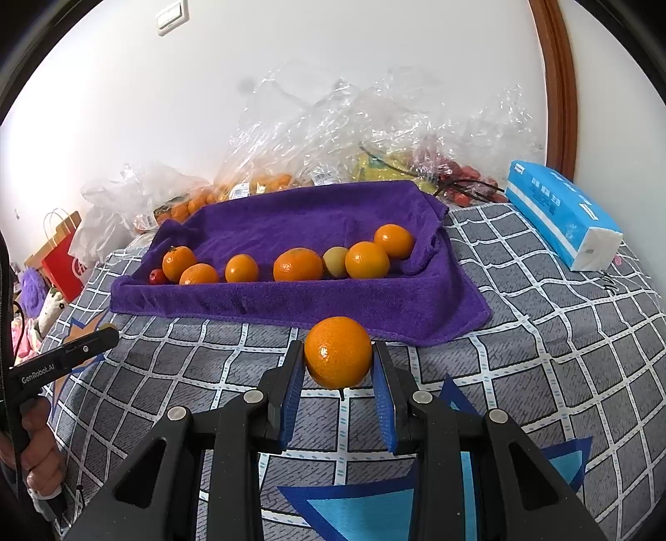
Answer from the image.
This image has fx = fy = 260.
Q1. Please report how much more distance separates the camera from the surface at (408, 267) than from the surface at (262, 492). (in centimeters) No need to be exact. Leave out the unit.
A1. 11

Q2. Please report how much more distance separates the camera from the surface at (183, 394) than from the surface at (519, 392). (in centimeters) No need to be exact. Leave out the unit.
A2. 4

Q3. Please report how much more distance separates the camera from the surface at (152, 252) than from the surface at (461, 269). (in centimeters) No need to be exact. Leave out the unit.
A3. 7

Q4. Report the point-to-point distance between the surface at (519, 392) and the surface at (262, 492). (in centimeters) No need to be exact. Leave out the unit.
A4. 15

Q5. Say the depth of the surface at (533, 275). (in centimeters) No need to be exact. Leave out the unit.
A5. 18

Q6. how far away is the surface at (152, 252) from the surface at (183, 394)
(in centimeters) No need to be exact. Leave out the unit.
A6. 21

